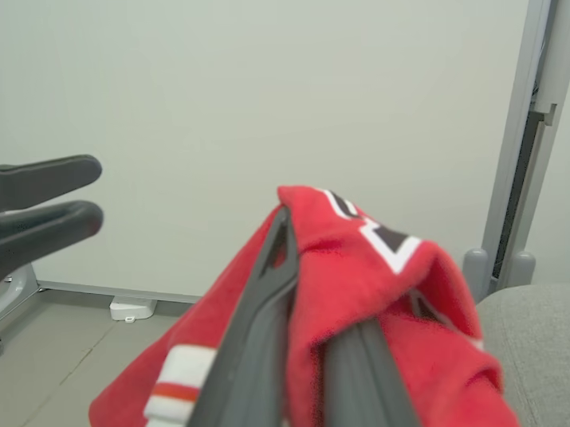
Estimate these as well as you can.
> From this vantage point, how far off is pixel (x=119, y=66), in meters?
0.672 m, roughly.
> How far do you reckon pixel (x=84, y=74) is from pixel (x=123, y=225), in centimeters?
Roughly 30.0 cm in a straight line.
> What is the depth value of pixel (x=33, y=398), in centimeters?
Close to 73.4 cm.
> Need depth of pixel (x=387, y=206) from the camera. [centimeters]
That's 68.9 cm.
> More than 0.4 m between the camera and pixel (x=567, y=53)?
yes
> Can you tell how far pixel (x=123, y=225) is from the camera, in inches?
It's 32.3 in away.
